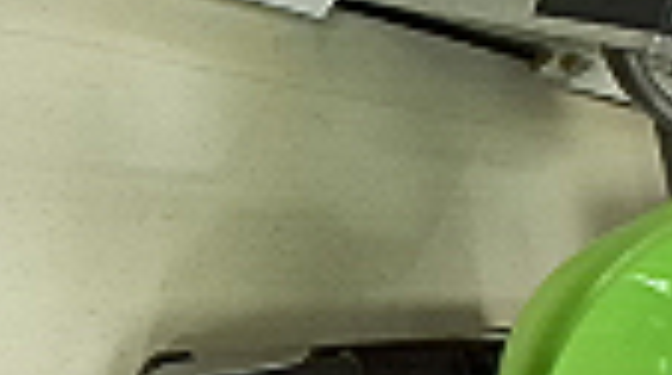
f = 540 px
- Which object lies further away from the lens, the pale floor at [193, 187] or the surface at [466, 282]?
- the surface at [466, 282]
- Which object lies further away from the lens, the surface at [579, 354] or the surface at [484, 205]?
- the surface at [484, 205]
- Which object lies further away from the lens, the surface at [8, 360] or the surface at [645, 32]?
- the surface at [8, 360]
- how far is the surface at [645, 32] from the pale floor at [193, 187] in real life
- 72.1 centimetres
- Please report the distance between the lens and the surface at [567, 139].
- 134.2 centimetres
